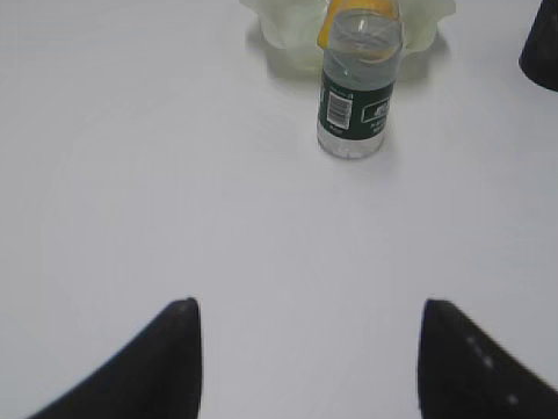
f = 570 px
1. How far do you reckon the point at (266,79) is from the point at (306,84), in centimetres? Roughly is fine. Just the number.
4
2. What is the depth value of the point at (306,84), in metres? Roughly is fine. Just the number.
0.55
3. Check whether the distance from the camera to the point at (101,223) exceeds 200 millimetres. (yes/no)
Yes
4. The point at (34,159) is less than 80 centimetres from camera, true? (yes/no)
Yes
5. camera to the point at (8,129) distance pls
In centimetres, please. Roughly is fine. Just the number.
50
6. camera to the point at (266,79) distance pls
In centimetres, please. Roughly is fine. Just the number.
55
